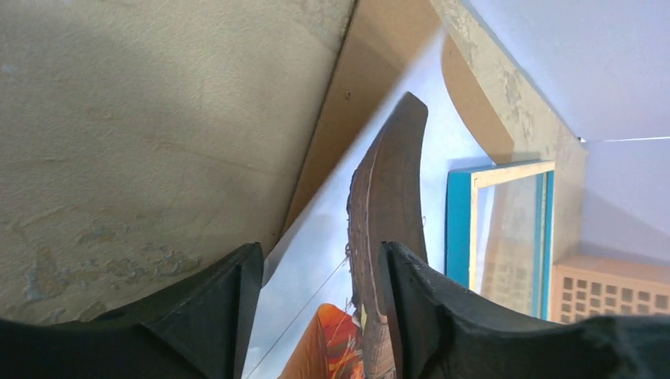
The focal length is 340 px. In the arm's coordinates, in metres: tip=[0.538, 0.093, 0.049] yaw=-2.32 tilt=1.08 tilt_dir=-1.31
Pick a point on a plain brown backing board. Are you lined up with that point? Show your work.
Plain brown backing board: at (394, 25)
Spot straight below the gripper: (281, 243)
Gap right in the image ≈ 0.084 m
Gap up in the image ≈ 0.138 m
Image right, in the arm's axes = (cos(yaw), sin(yaw)) = (cos(-2.32), sin(-2.32)) = (-0.681, -0.732)
Image up, in the arm's axes = (-sin(yaw), cos(yaw)) = (0.732, -0.681)
Move = gap right * image right + gap up * image up = 0.084 * (-0.681, -0.732) + 0.138 * (0.732, -0.681) = (0.044, -0.155) m
Target = tip + move = (0.538, 0.093) + (0.044, -0.155) = (0.582, -0.062) m
Length of the move = sqrt(0.044^2 + (-0.155)^2) = 0.161 m
Lined up (within 0.02 m)? 0.161 >= 0.02, so no
